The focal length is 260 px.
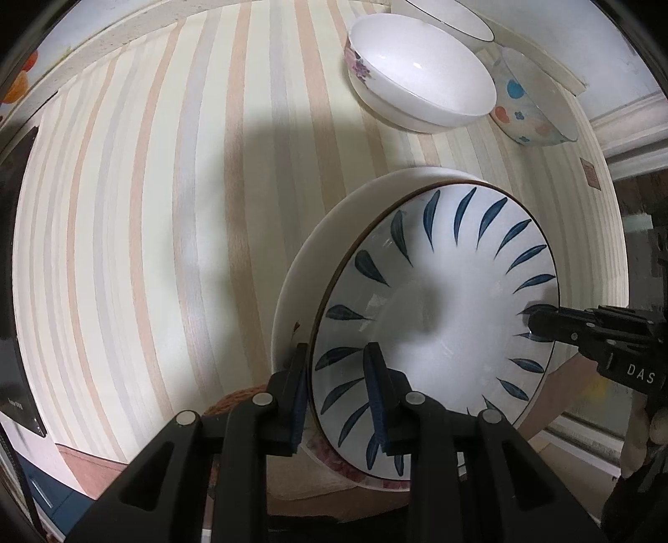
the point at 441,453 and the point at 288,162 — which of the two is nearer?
the point at 441,453

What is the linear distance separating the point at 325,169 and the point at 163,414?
251 mm

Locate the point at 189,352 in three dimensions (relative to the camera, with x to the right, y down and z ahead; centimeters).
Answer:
(-11.5, 5.5, 17.3)

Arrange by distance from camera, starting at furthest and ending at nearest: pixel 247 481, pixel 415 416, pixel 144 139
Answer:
pixel 144 139 → pixel 415 416 → pixel 247 481

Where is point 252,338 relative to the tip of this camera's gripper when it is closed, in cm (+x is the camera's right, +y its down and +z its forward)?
(-6.1, 0.7, 4.9)

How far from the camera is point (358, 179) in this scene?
0.634ft

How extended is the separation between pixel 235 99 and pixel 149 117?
0.09 meters

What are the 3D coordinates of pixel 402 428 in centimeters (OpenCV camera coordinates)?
(2.1, 4.6, 6.9)

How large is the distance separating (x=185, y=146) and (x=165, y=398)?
0.718ft

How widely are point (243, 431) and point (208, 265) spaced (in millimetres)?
147

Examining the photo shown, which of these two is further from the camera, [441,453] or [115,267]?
[115,267]

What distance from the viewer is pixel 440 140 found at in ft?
0.68

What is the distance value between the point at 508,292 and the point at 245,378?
212 millimetres

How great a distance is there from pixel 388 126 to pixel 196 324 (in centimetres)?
23.7

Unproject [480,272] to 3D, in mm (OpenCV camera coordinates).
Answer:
(103, -7, 160)

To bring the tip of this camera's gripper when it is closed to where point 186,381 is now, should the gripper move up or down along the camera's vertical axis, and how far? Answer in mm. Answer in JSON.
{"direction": "down", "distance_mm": 46}

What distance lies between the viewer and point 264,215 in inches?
7.18

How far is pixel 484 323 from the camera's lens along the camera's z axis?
0.553 feet

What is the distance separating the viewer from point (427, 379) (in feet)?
0.56

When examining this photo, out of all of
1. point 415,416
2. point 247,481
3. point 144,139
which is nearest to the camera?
point 247,481

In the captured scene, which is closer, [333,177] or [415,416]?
[415,416]

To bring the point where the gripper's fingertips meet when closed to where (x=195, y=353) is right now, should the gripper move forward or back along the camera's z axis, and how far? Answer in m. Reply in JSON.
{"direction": "forward", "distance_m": 0.043}

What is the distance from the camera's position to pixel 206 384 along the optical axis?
0.17m

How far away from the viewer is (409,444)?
0.07 meters

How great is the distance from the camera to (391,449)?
66mm

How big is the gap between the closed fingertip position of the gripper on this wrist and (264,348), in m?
0.07

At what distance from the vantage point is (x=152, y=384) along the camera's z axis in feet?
0.55
